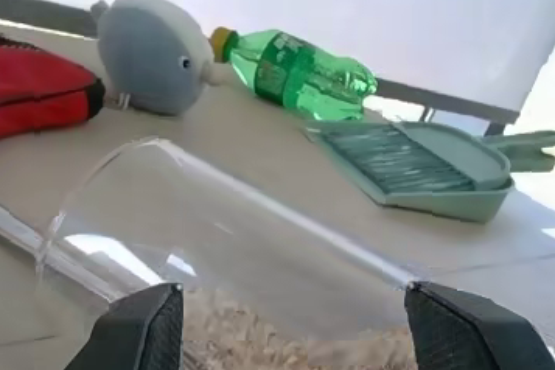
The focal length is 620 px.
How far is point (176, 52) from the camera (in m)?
0.386
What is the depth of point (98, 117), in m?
0.368
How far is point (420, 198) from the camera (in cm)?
43.5
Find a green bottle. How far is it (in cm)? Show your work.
Position in the image: (289, 72)
Endpoints: (277, 102), (302, 40)
Apparent span = √((302 - 277)² + (102 - 40)²) = 67 px
Real span ≈ 6.0 cm
Depth = focal length · real span / apparent span = 620 · 6.0 / 67 = 55.5 cm
